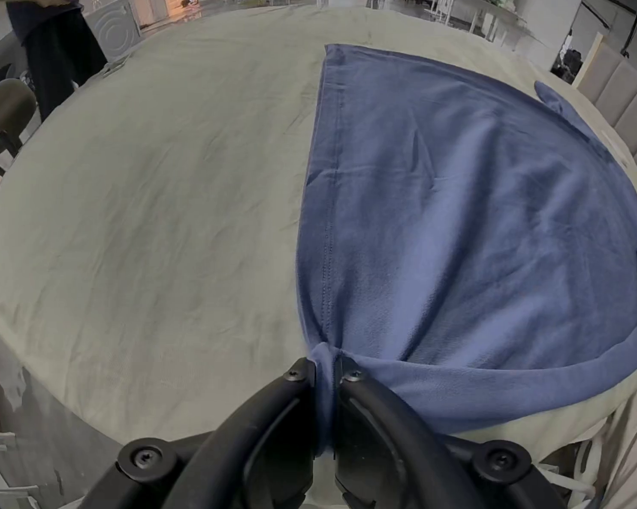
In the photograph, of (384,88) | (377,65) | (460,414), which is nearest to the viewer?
(460,414)

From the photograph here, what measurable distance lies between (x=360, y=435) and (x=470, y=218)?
0.16m

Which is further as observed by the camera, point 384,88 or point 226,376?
point 384,88

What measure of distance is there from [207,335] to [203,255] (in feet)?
0.16

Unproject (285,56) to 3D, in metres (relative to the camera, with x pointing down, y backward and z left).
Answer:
(-0.286, -0.276, 0.050)

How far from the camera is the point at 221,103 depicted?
0.22 m

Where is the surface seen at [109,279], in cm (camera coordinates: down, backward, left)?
(1.8, -13.4, 15.1)

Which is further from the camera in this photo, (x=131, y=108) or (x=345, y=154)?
(x=131, y=108)

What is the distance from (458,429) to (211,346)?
0.16 metres

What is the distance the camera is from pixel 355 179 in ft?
0.55

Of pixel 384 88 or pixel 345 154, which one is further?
pixel 384 88

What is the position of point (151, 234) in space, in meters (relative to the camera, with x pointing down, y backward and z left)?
(-0.014, -0.149, 0.119)

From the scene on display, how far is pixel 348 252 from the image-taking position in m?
0.15

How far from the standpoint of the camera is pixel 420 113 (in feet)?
0.69

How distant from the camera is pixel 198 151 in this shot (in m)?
0.18

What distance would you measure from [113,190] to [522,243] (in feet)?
1.16

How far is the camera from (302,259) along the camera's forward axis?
0.473ft

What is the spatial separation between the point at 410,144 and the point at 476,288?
129 mm

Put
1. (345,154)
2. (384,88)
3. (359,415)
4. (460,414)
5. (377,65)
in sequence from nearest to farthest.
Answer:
(359,415), (460,414), (345,154), (384,88), (377,65)

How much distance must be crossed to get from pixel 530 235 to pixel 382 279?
0.459 feet

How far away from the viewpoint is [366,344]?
5.00 inches

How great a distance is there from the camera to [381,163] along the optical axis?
0.17 metres

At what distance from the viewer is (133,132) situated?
20.7cm
